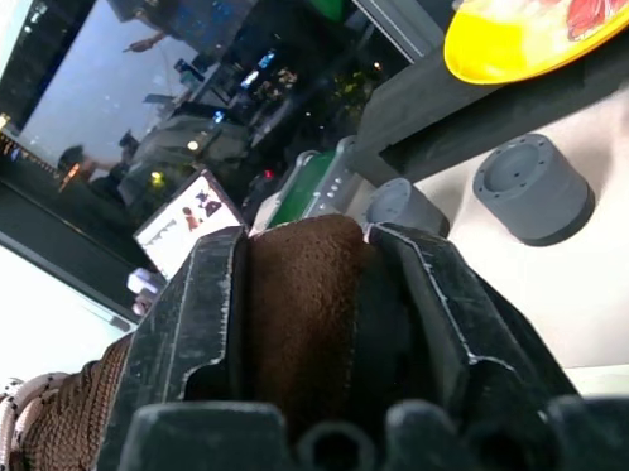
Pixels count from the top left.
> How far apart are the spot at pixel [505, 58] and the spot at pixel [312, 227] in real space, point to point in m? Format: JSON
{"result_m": 0.349}
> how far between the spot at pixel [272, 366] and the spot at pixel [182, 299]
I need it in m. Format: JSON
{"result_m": 0.016}
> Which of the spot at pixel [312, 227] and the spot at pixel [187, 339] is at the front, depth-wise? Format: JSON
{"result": "spot at pixel [187, 339]"}
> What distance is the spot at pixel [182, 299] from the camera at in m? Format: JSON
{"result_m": 0.071}
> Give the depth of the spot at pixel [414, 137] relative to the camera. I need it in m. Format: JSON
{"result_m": 0.576}
